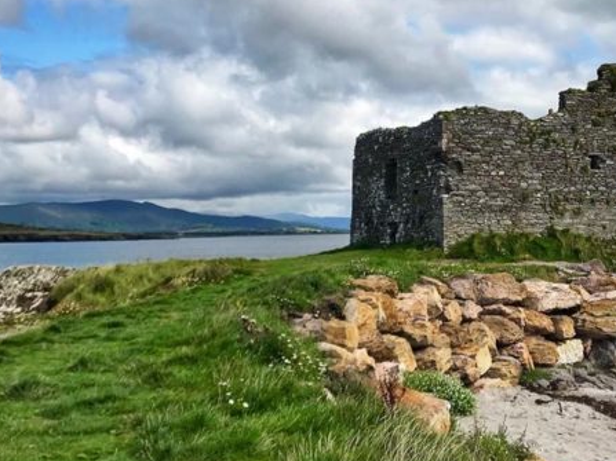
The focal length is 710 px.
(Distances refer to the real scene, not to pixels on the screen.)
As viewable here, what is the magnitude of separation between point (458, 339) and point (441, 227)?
8742mm

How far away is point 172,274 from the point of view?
2589 cm

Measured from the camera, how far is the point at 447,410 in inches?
420

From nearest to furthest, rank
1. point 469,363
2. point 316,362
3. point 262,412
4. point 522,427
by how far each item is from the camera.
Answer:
point 262,412, point 316,362, point 522,427, point 469,363

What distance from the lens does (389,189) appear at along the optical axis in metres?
33.5

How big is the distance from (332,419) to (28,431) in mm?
3823

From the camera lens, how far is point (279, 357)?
1253 centimetres

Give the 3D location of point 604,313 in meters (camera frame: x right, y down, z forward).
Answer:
(10.22, 2.87, 23.98)

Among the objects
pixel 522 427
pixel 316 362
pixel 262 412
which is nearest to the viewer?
pixel 262 412

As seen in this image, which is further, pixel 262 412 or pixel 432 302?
pixel 432 302

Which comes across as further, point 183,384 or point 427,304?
point 427,304

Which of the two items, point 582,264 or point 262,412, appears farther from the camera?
point 582,264

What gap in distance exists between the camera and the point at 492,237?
1158 inches

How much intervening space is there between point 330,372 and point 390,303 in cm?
800

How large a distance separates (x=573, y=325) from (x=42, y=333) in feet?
53.8

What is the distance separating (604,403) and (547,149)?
1452 centimetres

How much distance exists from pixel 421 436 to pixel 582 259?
2415 cm

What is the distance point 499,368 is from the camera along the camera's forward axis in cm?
2083

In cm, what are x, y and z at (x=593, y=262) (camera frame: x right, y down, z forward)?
(1157, 131, 2813)

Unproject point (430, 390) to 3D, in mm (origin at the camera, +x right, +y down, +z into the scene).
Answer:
(2678, 3473, 15509)

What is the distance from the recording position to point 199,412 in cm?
894

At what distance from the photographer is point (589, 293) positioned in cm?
2506

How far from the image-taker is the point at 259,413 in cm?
933
